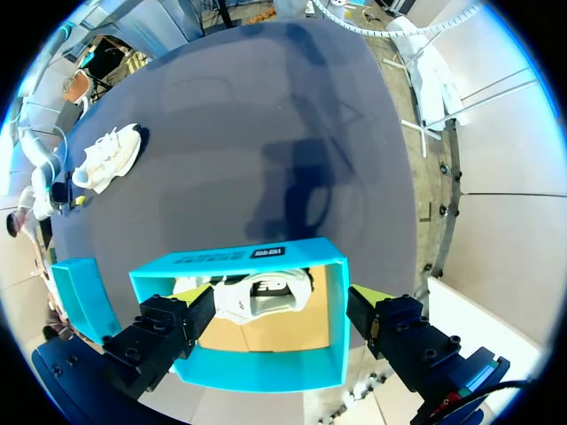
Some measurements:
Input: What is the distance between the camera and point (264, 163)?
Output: 366 mm
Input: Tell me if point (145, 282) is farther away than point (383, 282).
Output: Nope
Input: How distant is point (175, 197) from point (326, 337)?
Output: 491 mm
